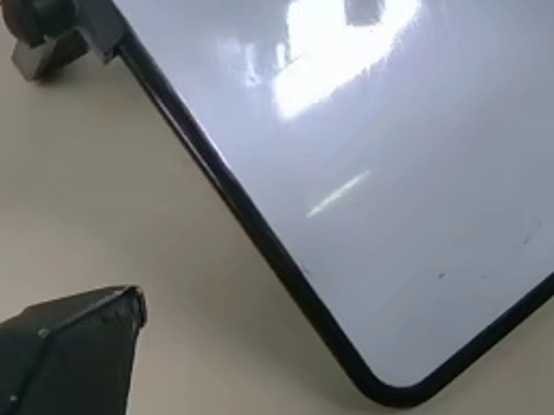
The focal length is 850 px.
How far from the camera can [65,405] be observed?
0.253 ft

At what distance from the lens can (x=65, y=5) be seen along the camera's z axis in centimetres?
18.4

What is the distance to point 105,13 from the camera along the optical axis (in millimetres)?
186

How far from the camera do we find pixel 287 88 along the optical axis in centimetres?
19.3

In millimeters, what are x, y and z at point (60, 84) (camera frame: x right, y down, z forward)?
(-65, -37, 266)

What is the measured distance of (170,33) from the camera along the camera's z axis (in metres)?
0.189

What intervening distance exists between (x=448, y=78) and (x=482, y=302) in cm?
5.4

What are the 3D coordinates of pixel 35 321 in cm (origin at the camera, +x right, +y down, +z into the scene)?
(-2.3, 1.1, 8.2)

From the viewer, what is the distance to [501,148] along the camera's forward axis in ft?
0.656

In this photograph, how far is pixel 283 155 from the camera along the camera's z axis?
19.0 cm

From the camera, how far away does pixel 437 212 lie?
0.637ft

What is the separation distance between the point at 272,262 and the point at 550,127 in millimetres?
77

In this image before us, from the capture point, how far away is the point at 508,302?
193 millimetres

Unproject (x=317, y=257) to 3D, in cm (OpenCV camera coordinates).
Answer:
(0.9, 1.1, 18.8)

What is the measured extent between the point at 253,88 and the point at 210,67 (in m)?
0.010
